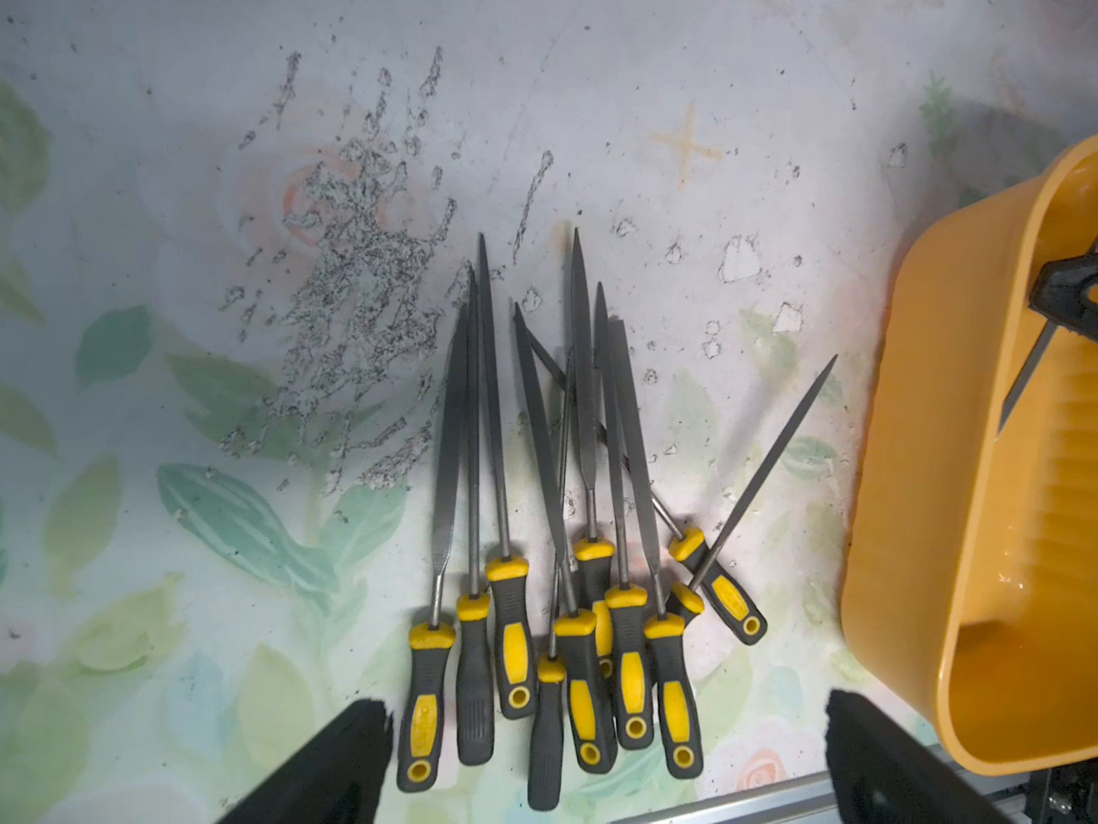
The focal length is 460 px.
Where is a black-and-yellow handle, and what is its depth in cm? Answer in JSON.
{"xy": [512, 642], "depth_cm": 18.0}
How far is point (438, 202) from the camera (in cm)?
16.4
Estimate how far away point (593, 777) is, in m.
0.215
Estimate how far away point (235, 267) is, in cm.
14.9
